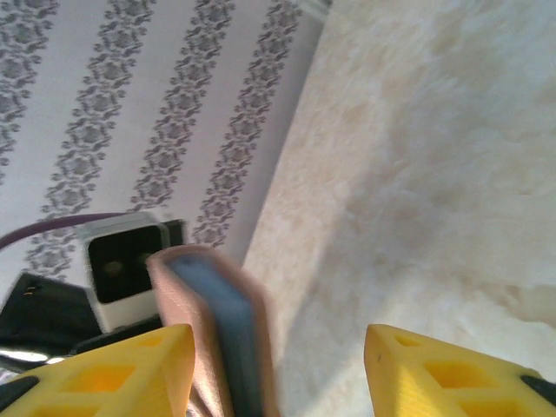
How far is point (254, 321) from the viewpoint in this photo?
0.09 meters

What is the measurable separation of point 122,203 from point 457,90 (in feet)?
1.89

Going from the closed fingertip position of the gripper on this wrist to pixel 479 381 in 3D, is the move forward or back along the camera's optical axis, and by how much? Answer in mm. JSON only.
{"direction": "back", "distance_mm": 27}

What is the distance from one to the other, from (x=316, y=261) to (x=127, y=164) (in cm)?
41.4

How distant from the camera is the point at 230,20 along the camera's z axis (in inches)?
26.45

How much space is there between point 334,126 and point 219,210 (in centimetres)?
31.4

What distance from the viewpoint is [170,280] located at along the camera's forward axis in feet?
0.38

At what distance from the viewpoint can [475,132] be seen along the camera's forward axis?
0.29 m

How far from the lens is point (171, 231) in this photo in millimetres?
197

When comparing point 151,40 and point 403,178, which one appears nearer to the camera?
point 403,178

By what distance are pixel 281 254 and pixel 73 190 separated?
39.4 centimetres

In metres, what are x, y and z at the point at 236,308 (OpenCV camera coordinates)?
(-0.011, 0.026, 0.093)

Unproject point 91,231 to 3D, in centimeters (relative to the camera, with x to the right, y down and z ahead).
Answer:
(-9.8, 1.0, 17.8)

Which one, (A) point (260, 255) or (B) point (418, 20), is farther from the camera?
(A) point (260, 255)

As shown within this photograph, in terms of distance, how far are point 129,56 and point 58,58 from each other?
114mm

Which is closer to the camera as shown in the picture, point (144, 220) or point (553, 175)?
point (144, 220)

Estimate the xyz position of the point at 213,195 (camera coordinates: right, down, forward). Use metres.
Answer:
(-0.134, -0.036, 0.708)

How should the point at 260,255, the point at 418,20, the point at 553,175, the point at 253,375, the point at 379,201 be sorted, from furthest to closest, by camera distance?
the point at 260,255, the point at 418,20, the point at 379,201, the point at 553,175, the point at 253,375

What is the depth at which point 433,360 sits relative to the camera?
0.07 meters

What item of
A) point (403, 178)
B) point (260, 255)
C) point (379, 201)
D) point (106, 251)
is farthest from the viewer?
point (260, 255)

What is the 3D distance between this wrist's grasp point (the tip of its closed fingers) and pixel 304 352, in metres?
0.35

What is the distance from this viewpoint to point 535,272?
21.8cm

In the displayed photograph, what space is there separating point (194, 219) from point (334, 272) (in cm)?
37.9

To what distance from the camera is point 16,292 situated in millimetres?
228

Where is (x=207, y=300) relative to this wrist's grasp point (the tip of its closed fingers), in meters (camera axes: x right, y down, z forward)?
(-0.021, -0.010, 0.004)

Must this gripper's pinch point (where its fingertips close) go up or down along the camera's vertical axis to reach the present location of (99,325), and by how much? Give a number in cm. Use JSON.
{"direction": "down", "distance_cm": 4.7}

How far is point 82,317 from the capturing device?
0.795ft
